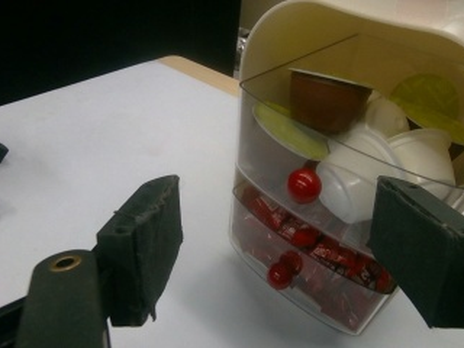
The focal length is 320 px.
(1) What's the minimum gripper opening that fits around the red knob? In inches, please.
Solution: about 0.6 in
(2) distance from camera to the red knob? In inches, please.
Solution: about 5.9 in
